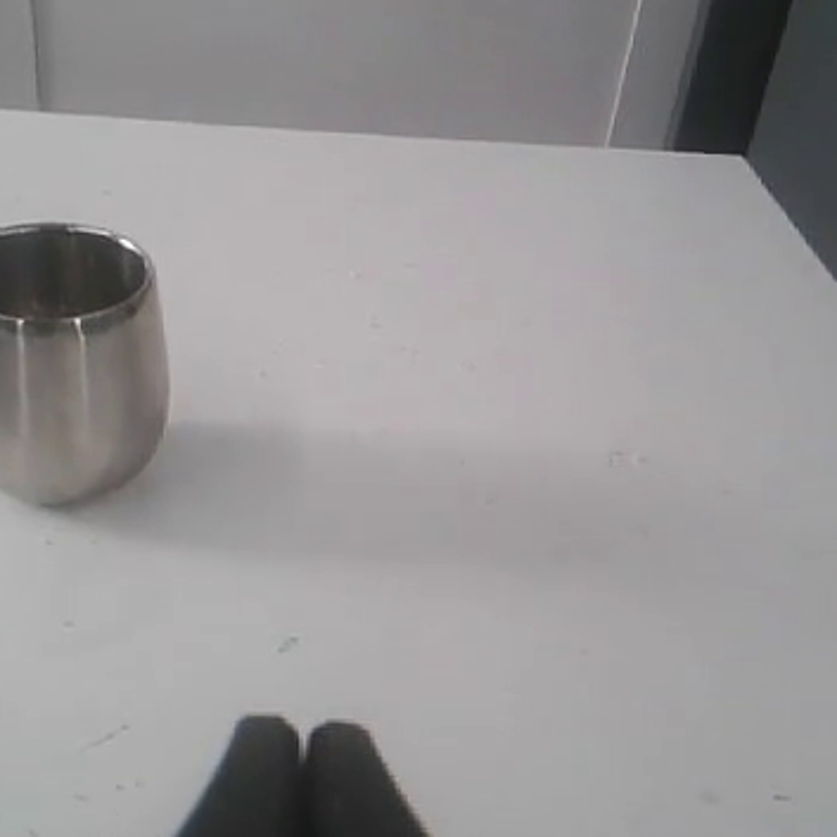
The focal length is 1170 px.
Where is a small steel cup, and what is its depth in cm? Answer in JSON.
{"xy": [55, 363], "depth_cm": 35.3}
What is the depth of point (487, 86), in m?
1.081
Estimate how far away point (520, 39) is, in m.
1.056
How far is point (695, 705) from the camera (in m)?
0.340
